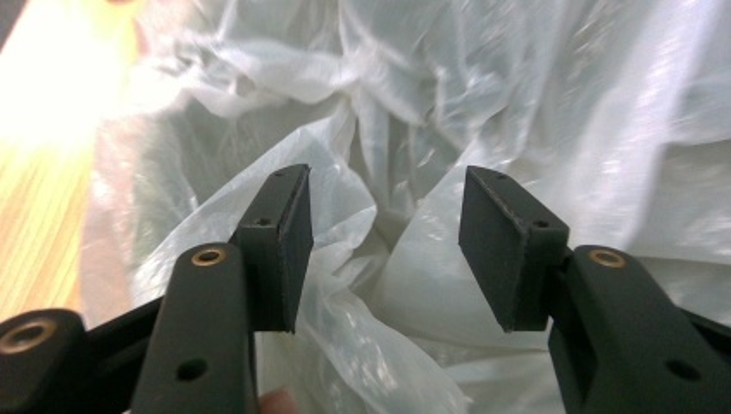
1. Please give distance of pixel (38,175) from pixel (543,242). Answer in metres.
0.396
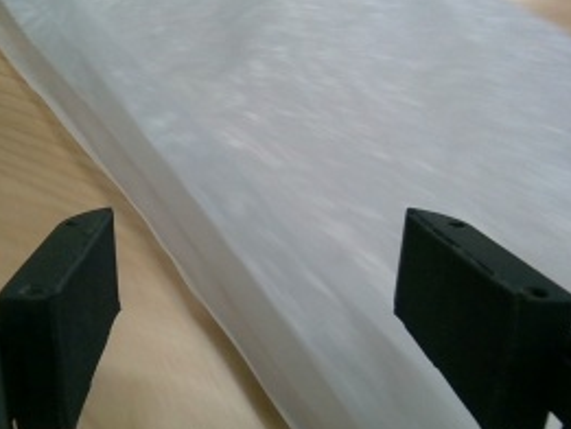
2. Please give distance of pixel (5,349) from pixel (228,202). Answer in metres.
0.106
